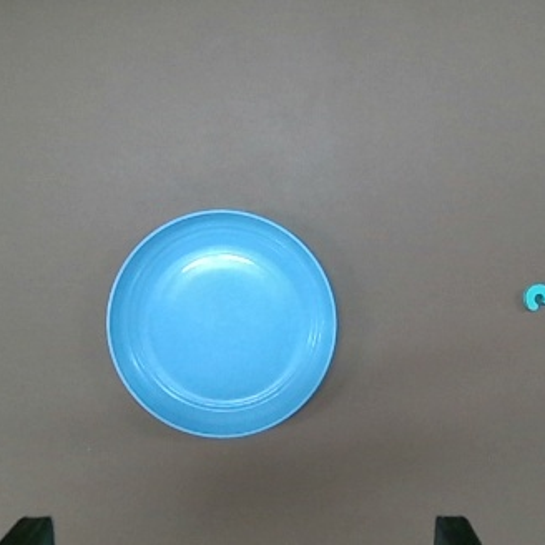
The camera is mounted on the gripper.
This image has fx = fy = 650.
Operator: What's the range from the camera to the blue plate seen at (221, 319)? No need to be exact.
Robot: Depth: 58 cm.
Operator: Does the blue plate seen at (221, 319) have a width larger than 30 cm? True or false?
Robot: false
